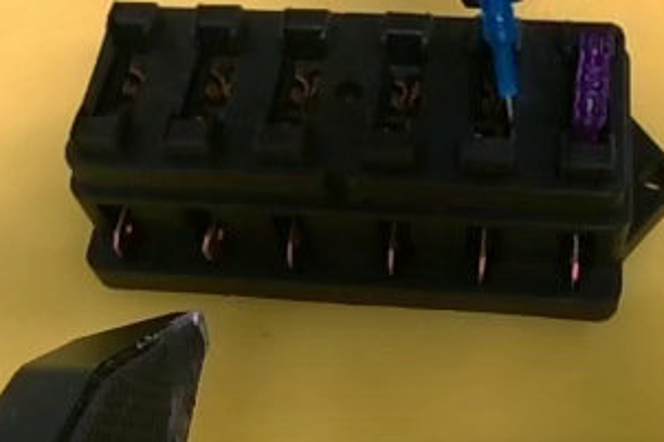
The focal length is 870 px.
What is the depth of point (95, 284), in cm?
15.5
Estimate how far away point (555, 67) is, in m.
0.140
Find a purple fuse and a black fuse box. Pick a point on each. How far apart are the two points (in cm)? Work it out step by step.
Purple fuse: pixel (599, 42), depth ≈ 13.9 cm
Black fuse box: pixel (300, 155), depth ≈ 13.2 cm
Gap in the image plane ≈ 5.1 cm
Depth gap = 13.9 - 13.2 = 0.7 cm
Straight-line distance = √(gap in the image plane² + depth gap²) = √(5.1² + 0.7²) = 5.1 cm
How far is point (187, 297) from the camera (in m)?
0.153
